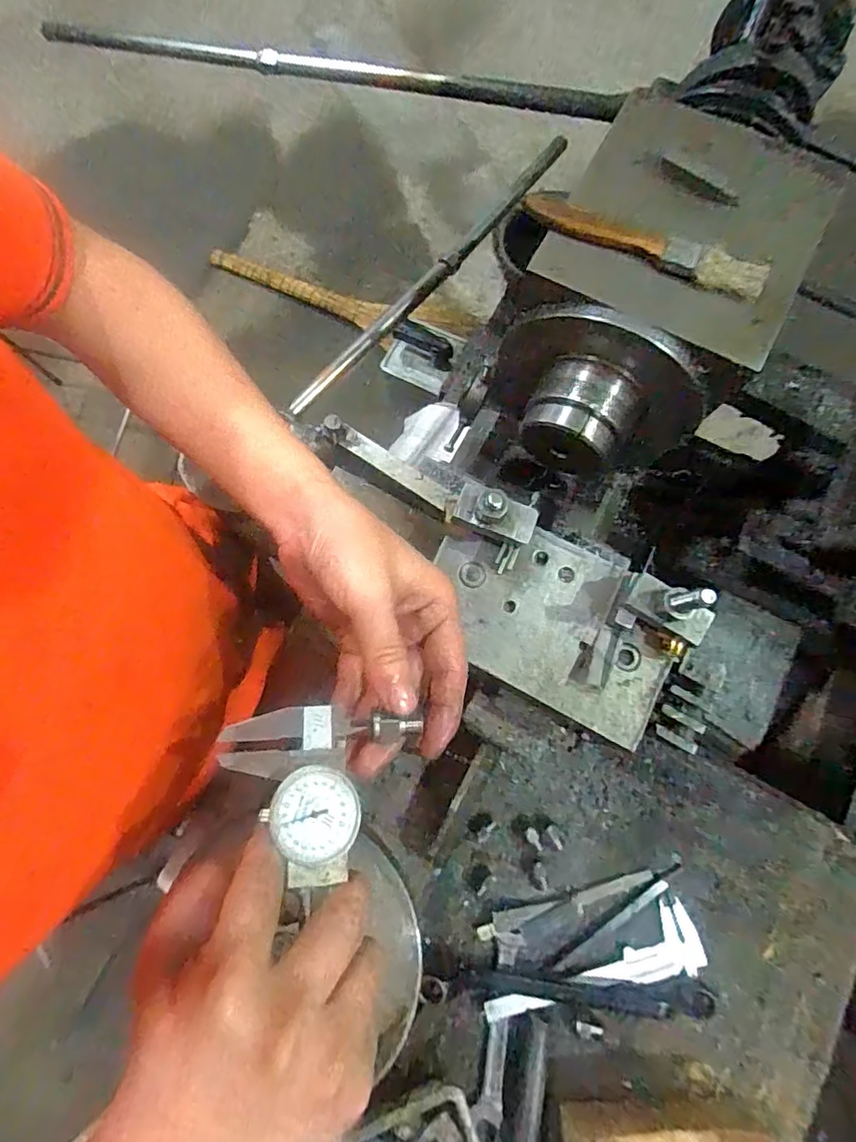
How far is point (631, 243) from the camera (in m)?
0.34
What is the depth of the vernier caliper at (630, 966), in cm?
50.6
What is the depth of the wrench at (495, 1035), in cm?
49.5
